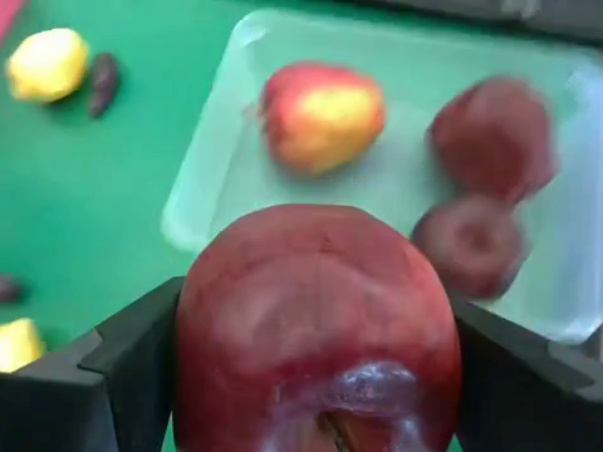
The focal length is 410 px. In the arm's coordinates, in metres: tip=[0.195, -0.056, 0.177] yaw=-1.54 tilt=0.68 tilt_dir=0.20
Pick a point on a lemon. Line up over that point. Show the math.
Lemon: at (48, 58)
Going straight down, the gripper lands at: (311, 297)
Gap right in the picture ~ -0.221 m
Gap up in the picture ~ 0.225 m
Picture right, in the arm's axes = (cos(yaw), sin(yaw)) = (cos(-1.54), sin(-1.54)) = (0.031, -1.000)
Picture up, in the arm's axes = (-sin(yaw), cos(yaw)) = (1.000, 0.031)
Move = gap right * picture right + gap up * picture up = -0.221 * (0.031, -1.000) + 0.225 * (1.000, 0.031) = (0.218, 0.228) m
Goal = tip + move = (0.195, -0.056) + (0.218, 0.228) = (0.413, 0.172) m
Length of the move = sqrt(0.218**2 + 0.228**2) = 0.315 m
Lined up before the move (within 0.02 m)? 0.315 >= 0.02, so no
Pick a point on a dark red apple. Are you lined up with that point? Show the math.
Dark red apple: at (466, 234)
Going straight down, the gripper lands at: (311, 297)
Gap right in the picture ~ 0.085 m
Gap up in the picture ~ 0.051 m
Picture right, in the arm's axes = (cos(yaw), sin(yaw)) = (cos(-1.54), sin(-1.54)) = (0.031, -1.000)
Picture up, in the arm's axes = (-sin(yaw), cos(yaw)) = (1.000, 0.031)
Move = gap right * picture right + gap up * picture up = 0.085 * (0.031, -1.000) + 0.051 * (1.000, 0.031) = (0.054, -0.083) m
Goal = tip + move = (0.195, -0.056) + (0.054, -0.083) = (0.249, -0.139) m
Length of the move = sqrt(0.054**2 + (-0.083)**2) = 0.099 m
Lined up (within 0.02 m)? 0.099 >= 0.02, so no
